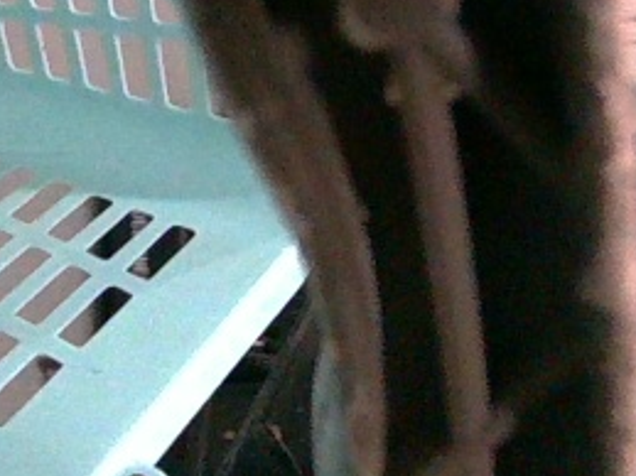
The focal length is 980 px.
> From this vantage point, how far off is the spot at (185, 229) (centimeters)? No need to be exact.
27
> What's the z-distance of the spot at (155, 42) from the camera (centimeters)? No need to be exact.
30
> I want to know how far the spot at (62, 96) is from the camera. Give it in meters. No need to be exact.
0.32
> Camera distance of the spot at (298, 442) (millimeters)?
83
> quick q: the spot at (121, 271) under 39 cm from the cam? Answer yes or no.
Yes.
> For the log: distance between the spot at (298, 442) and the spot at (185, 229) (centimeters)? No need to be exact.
19
